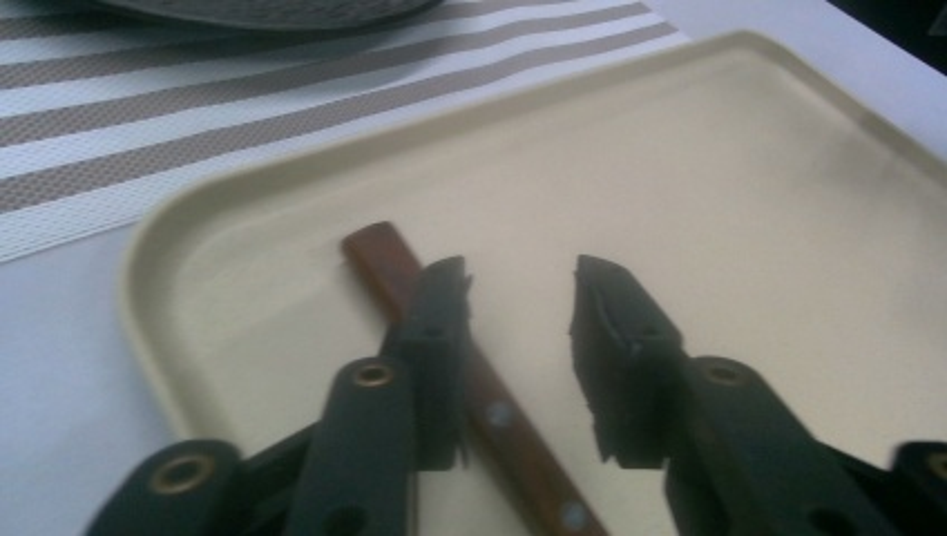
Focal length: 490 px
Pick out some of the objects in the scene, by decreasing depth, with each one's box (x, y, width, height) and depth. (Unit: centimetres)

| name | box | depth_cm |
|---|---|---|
| beige plastic tray | [123, 34, 824, 502] | 21.5 |
| striped placemat | [0, 0, 686, 261] | 14.4 |
| brown wooden knife handle | [342, 223, 266, 313] | 12.9 |

